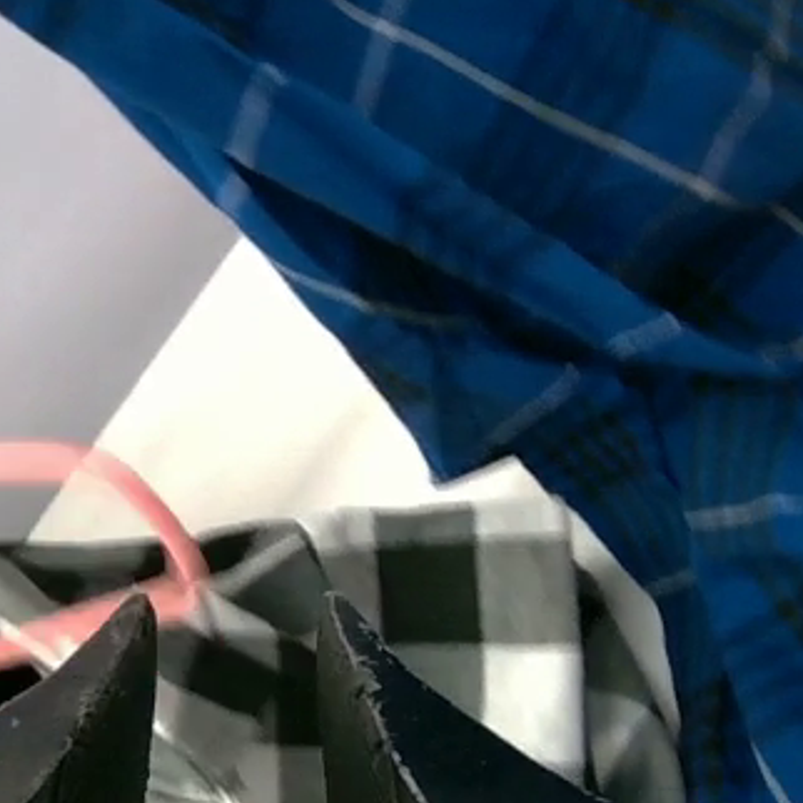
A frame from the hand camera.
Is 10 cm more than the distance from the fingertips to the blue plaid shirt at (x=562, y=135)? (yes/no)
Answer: No.
